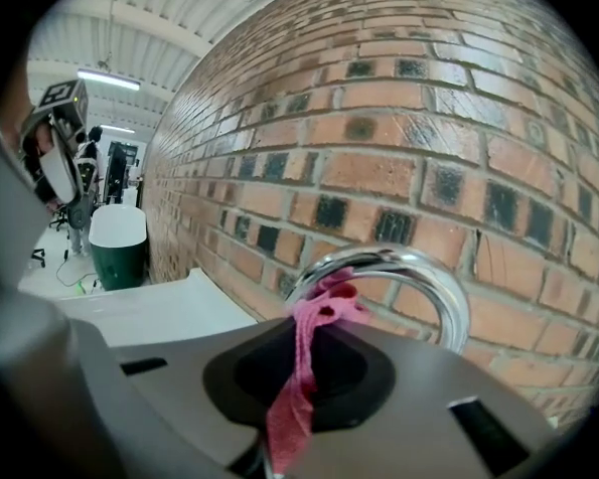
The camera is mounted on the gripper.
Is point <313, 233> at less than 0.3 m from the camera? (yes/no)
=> Yes.
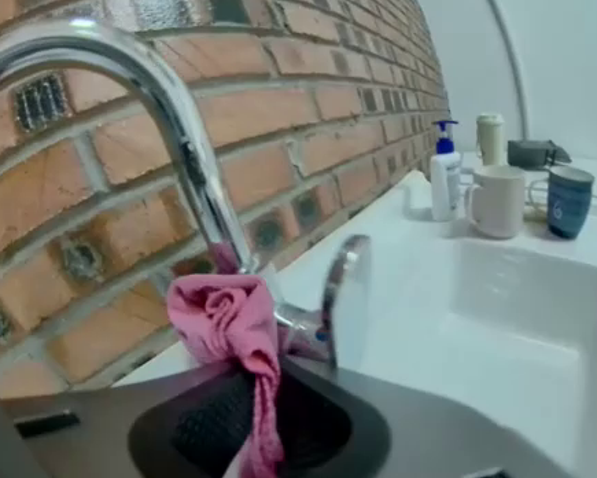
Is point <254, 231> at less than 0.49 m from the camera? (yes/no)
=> Yes.
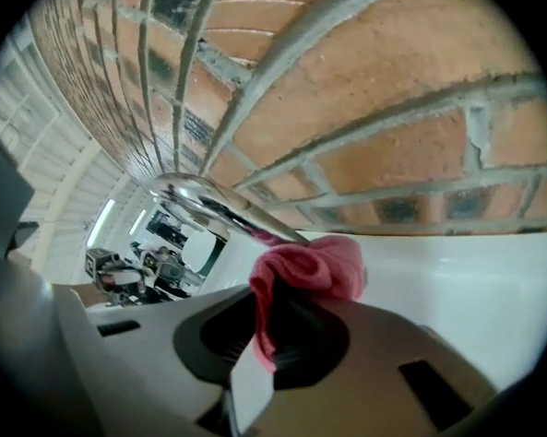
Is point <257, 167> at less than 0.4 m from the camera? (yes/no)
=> Yes.
